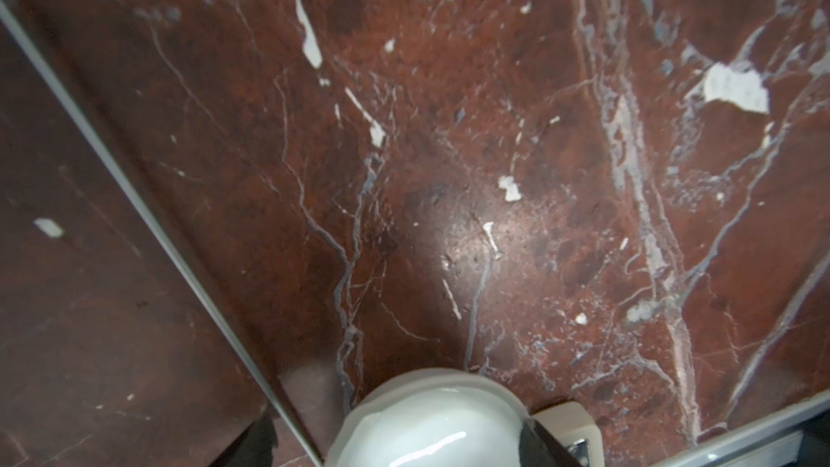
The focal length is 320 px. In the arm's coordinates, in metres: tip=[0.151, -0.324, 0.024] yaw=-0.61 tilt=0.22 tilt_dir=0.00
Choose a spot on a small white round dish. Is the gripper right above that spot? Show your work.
Small white round dish: pixel (423, 455)
Going straight down, the gripper lands at: (392, 441)
Offset right in the image ≈ 0.010 m
Offset up in the image ≈ -0.007 m
Image right, in the arm's axes = (cos(yaw), sin(yaw)) = (cos(-0.61), sin(-0.61)) = (0.820, -0.573)
Image up, in the arm's axes = (-sin(yaw), cos(yaw)) = (0.573, 0.820)
Move = offset right × image right + offset up × image up = 0.010 × (0.820, -0.573) + (-0.007) × (0.573, 0.820) = (0.004, -0.011) m
New position = tip + move = (0.151, -0.324) + (0.004, -0.011) = (0.155, -0.335) m
Distance to move = √(0.004² + (-0.011)²) = 0.012 m
Lined up (within 0.02 m)? 0.012 < 0.02, so yes
